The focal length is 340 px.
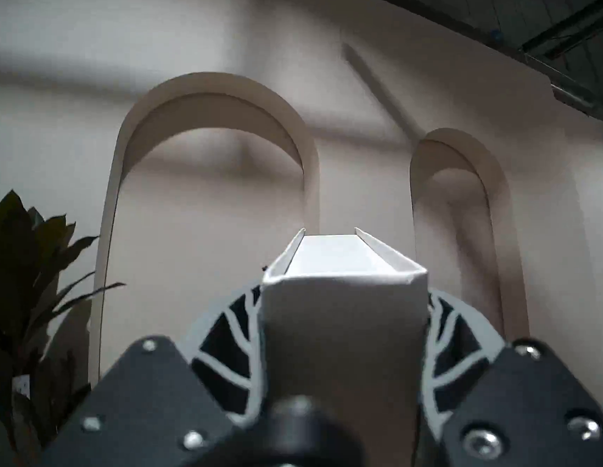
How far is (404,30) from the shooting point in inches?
72.38

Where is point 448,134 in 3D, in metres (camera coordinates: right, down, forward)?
(0.868, -0.578, 1.887)

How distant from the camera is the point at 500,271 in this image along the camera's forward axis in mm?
1977

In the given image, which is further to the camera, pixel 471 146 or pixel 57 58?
pixel 471 146

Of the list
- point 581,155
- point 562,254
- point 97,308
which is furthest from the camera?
point 581,155

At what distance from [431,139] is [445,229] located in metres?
0.567

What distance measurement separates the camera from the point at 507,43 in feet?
7.124

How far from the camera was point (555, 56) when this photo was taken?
3.037 metres

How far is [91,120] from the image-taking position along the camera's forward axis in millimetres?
1186

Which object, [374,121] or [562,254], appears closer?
[374,121]

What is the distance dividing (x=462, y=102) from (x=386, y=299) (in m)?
2.201

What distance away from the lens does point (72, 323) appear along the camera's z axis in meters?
1.080

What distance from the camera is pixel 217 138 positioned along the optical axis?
1.544m

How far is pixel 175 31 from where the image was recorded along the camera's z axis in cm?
134.5

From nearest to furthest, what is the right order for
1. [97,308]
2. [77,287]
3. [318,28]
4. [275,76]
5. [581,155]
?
[77,287]
[97,308]
[275,76]
[318,28]
[581,155]

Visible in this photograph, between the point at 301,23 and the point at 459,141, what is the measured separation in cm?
116.5

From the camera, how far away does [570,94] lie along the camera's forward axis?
268.8 centimetres

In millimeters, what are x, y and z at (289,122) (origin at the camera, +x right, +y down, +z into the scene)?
(-71, -522, 1591)

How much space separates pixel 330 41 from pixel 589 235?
2.718 metres

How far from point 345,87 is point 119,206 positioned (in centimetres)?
114.4

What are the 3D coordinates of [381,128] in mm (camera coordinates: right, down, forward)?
(391, -523, 1639)

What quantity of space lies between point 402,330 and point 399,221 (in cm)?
154.4

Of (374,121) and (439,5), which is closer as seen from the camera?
(374,121)
